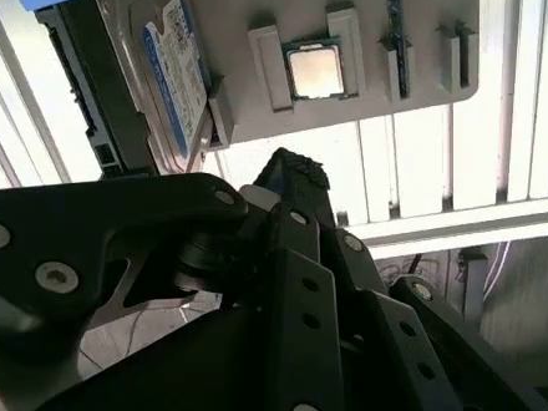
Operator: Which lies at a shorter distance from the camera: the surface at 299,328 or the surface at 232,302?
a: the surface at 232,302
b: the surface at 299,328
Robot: b
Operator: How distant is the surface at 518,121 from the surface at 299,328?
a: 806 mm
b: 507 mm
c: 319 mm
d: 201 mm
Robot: c
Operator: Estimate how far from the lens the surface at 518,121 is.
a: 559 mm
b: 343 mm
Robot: b
